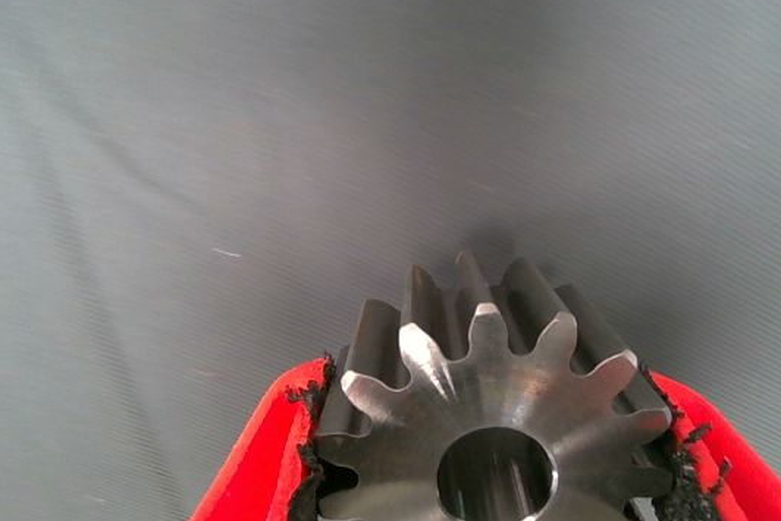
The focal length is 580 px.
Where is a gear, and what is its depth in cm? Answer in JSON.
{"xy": [495, 460], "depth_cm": 7.9}
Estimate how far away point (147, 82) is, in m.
0.105
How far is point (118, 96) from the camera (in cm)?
10.6
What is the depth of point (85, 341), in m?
0.125
